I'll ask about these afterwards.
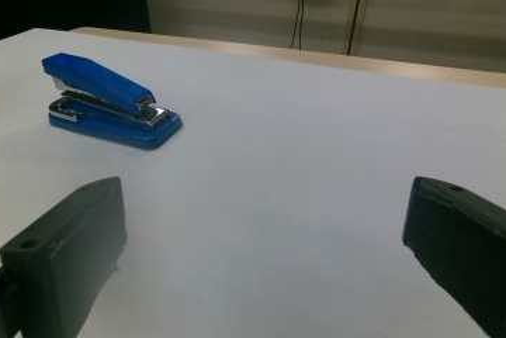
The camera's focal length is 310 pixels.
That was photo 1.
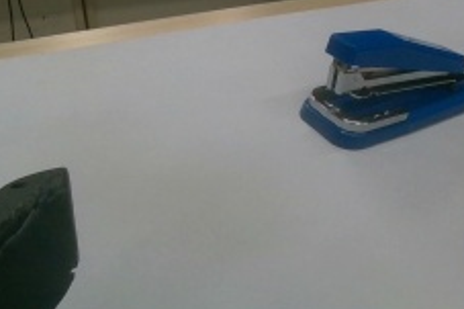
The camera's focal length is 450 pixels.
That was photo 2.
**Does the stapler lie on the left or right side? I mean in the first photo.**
Left.

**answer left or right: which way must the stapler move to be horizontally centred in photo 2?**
Left.

